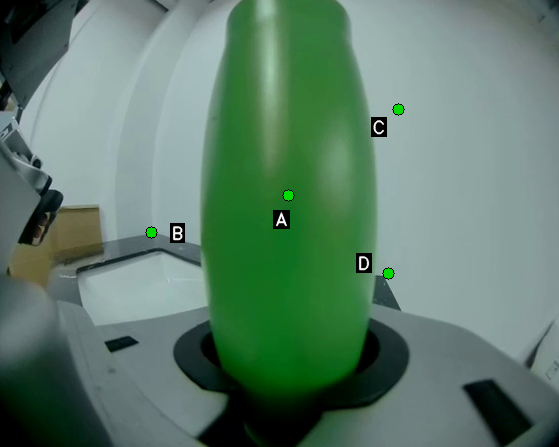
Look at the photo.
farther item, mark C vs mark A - Mark C
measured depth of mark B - 68.0 centimetres
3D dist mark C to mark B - 110.4 centimetres
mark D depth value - 32.6 centimetres
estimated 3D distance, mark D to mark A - 41.8 centimetres
